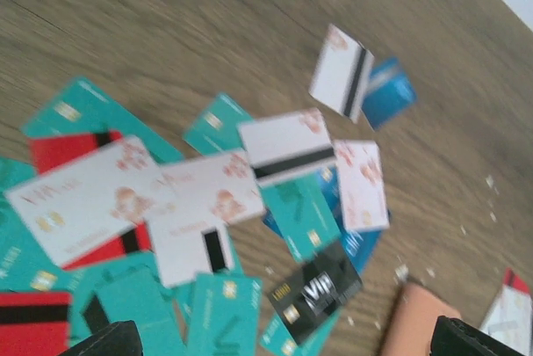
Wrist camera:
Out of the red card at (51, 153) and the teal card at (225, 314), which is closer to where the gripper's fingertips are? The teal card.
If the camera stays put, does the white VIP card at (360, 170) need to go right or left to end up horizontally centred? Left.
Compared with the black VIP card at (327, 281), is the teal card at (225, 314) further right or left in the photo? Left.
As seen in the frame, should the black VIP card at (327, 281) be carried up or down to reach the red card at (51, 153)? Up.
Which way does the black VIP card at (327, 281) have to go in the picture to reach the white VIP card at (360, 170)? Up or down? Up.
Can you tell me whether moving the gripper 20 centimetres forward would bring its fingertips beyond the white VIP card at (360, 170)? No.
